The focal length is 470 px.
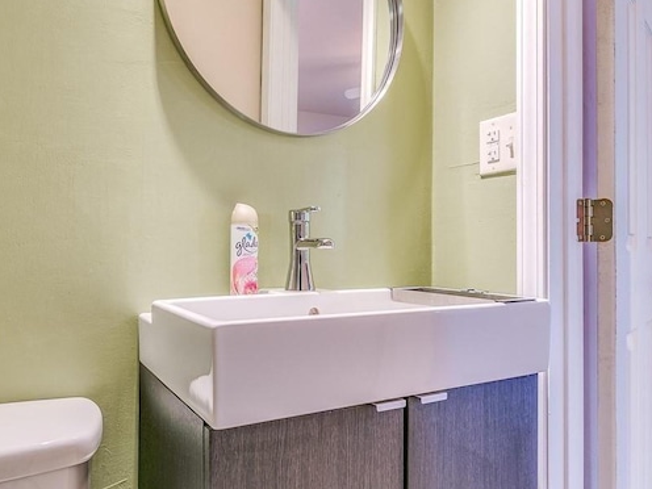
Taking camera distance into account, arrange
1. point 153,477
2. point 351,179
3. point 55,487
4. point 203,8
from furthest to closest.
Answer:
1. point 351,179
2. point 203,8
3. point 153,477
4. point 55,487

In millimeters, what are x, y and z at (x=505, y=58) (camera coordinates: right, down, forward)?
(391, -408, 1053)

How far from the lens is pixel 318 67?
1.07 metres

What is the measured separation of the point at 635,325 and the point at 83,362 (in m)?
1.17

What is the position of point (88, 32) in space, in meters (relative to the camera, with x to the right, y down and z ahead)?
(-0.43, -0.38, 0.82)

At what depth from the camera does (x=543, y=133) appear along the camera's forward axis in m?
0.97

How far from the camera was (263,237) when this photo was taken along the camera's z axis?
998mm

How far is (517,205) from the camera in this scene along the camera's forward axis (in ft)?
3.33

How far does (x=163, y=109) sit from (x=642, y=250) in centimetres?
115

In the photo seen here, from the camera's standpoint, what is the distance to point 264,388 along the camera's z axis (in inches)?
22.8

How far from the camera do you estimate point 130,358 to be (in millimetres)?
856

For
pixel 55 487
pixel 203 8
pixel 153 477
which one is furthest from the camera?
pixel 203 8

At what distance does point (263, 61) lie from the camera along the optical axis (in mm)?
1009

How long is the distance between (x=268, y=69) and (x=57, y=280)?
23.7 inches

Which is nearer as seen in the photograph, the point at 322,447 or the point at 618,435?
the point at 322,447

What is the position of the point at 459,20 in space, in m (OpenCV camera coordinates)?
(0.33, -0.55, 1.17)

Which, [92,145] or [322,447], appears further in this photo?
[92,145]

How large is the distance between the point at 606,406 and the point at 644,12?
977mm

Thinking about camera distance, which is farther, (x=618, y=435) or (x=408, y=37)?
(x=408, y=37)

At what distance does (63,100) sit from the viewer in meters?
0.80

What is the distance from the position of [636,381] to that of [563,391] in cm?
27

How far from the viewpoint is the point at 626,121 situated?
3.34 feet

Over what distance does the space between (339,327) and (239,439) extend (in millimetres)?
188
